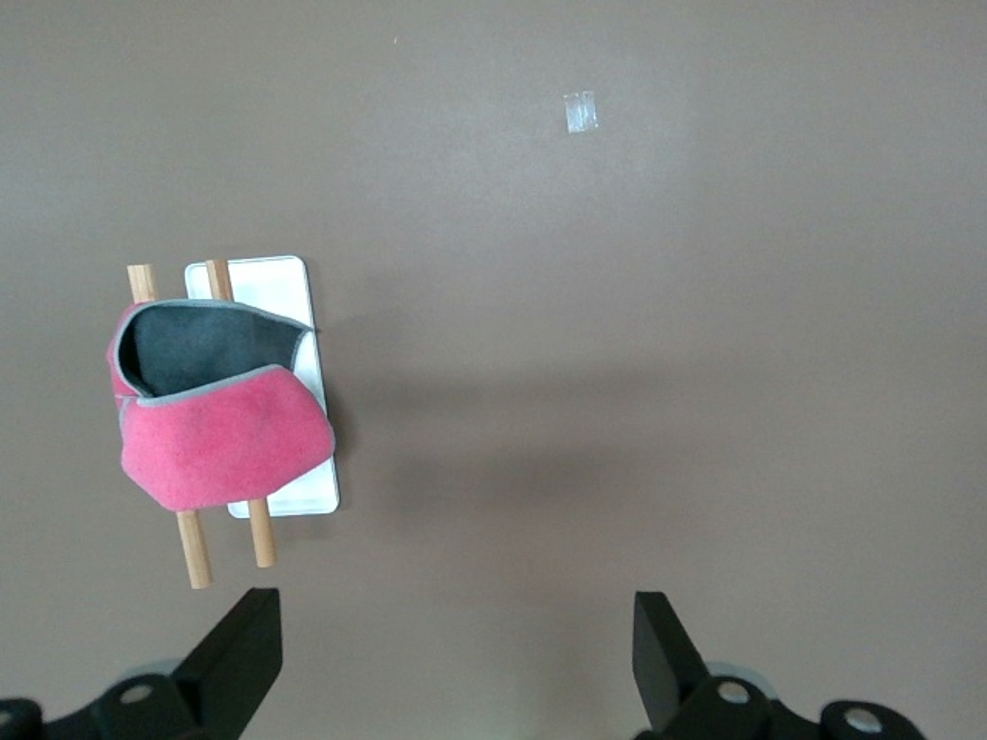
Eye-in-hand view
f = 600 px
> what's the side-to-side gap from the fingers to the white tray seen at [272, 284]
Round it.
19 centimetres to the left.
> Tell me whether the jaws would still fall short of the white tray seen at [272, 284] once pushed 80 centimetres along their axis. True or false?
False.
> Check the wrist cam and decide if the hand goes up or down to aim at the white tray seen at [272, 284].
Up.
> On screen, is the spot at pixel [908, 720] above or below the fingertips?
Below.
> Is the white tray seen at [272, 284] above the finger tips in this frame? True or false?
True.
